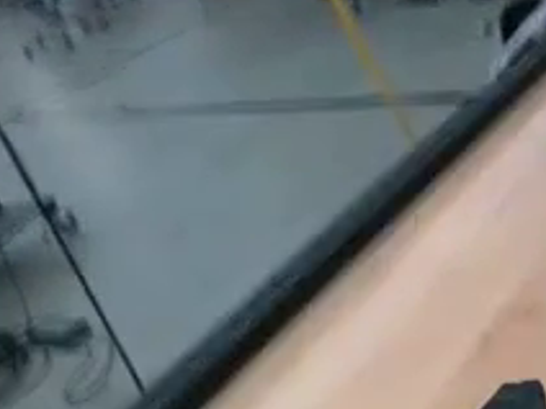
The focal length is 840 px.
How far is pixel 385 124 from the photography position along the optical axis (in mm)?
2947

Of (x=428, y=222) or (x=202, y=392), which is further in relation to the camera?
(x=428, y=222)

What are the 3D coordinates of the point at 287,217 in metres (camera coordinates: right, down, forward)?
(0.054, 0.040, 2.570)

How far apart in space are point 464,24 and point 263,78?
95.7 centimetres

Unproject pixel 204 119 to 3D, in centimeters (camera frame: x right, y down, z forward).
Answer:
(-26.3, -35.7, 375.0)

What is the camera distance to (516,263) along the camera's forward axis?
0.422 meters

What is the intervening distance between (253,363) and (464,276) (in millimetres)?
117

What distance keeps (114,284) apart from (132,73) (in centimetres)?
252.0

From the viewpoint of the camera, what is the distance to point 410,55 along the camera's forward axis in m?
3.505

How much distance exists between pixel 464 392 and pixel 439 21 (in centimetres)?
363.5

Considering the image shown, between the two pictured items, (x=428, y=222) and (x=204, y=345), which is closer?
(x=204, y=345)

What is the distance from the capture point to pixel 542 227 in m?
0.443

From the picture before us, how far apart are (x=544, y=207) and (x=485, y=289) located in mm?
82

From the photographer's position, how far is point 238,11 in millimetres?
5317

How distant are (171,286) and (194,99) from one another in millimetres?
1766

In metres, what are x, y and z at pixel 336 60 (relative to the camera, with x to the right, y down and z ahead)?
(0.299, -0.649, 3.851)

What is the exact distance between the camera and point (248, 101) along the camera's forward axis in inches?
147.43

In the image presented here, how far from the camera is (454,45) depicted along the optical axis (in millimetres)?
3422

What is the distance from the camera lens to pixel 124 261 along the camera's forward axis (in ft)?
9.003

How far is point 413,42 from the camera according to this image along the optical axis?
3671 mm
